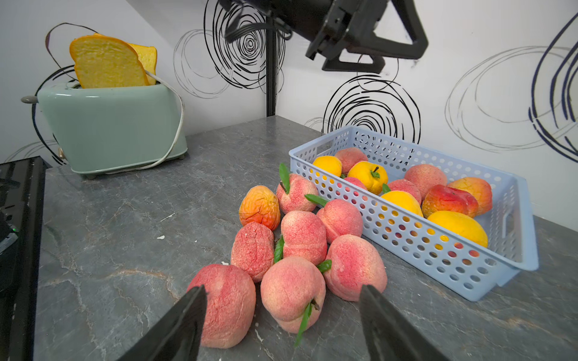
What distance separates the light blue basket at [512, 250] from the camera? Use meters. 0.245 meters
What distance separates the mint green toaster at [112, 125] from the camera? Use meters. 0.404 meters
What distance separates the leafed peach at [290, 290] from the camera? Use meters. 0.194 meters
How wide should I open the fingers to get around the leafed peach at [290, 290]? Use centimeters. 6.3 centimeters
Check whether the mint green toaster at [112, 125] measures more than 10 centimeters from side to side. yes
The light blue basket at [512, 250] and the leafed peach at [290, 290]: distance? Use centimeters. 27.7 centimeters
